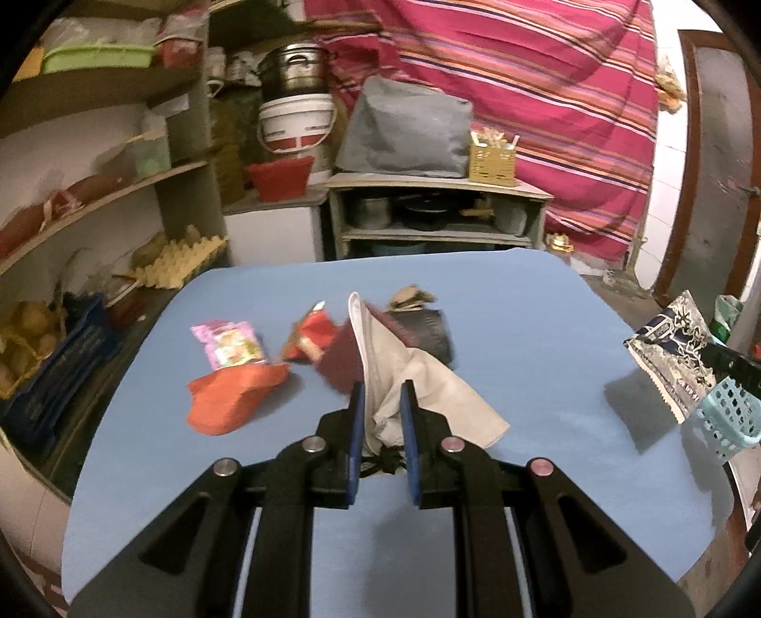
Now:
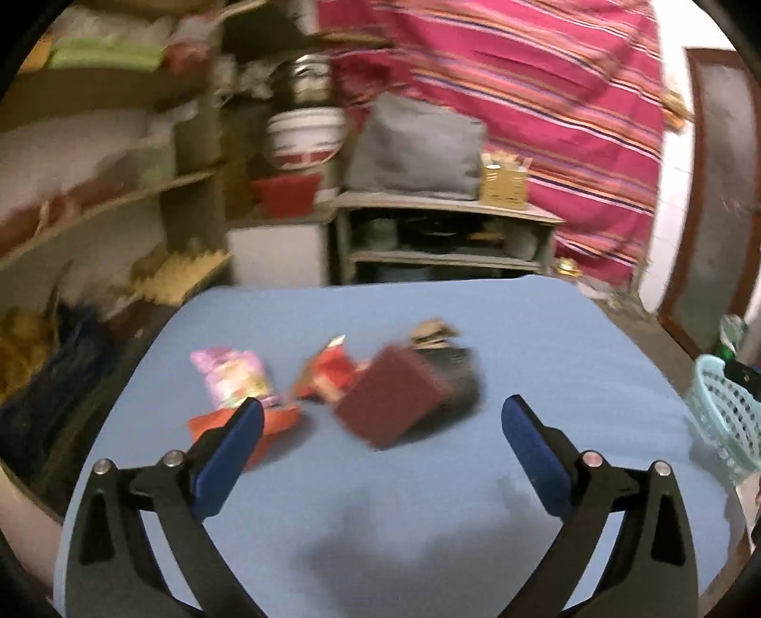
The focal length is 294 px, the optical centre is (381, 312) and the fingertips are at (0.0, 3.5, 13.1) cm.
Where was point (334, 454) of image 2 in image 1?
[317, 408]
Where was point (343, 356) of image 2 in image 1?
[324, 319]
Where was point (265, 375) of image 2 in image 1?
[257, 342]
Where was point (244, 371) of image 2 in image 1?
[238, 340]
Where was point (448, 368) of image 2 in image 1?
[421, 328]
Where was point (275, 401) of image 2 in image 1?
[265, 363]
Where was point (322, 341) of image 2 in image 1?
[308, 308]
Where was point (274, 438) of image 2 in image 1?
[265, 394]
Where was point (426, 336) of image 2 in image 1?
[403, 301]
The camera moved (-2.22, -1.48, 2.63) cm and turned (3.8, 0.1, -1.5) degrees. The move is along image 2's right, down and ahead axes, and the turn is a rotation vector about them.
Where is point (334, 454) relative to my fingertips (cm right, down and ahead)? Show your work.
Match in image 1: (317, 408)
Lens distortion: too large to triangulate
Estimated depth ~ 22.0 cm
Right of the camera ~ -3.9 cm
Down from the camera ~ 11.8 cm
Offset = (right, down, depth) - fingertips = (-3.9, 11.8, 22.0) - (0.0, 3.5, 13.1) = (-3.9, 8.3, 8.9) cm
Would the fingertips close on that exact spot? no
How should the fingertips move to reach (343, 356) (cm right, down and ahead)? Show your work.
Match in image 1: (324, 319)
Lens distortion: small
Corrected for the turn = (324, 319) rotated by (-3.8, -0.1, 1.5) degrees = (323, 337)
Disparity in x = 323 - 343 = -20 px
Pixels from centre = 323 - 381 = -58 px
Depth = (focal length * move right - pixels from centre * move ahead) / disparity = (294 * (-2.22) - (-58) * 2.63) / (-20) = (-652.68 - (-152.54)) / (-20) = -500.14 / (-20) = 25.0 cm
Right of the camera = (x - centre x) * depth / focal length = (343 - 381) * 25.0 / 294 = -3.2 cm
Down from the camera = (y - centre y) * depth / focal length = (356 - 312) * 25.0 / 294 = 3.7 cm
Offset = (right, down, depth) - fingertips = (-3.2, 3.7, 25.0) - (0.0, 3.5, 13.1) = (-3.2, 0.2, 11.9) cm
Would the fingertips close on that exact spot? no
